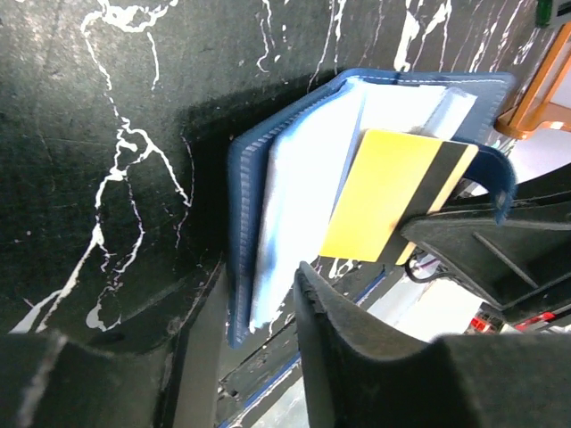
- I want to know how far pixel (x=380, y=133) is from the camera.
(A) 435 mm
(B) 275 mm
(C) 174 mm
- (C)
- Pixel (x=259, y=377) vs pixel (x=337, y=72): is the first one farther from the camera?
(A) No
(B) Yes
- (B)
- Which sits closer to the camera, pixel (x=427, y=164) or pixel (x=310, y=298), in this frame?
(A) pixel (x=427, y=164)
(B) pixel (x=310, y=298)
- (B)
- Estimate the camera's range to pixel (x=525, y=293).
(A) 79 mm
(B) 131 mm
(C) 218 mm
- (C)
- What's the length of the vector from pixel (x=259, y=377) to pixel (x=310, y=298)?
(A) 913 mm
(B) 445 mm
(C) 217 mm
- (C)
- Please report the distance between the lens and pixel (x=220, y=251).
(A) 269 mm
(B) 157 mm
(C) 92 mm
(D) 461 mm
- (B)
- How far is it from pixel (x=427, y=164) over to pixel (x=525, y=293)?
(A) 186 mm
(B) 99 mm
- (B)
